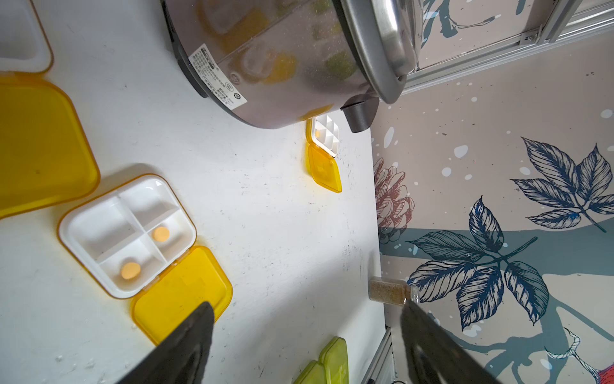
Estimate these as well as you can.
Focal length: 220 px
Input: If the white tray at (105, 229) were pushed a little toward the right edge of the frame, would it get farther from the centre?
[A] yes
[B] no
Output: B
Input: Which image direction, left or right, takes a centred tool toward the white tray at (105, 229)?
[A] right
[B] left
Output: B
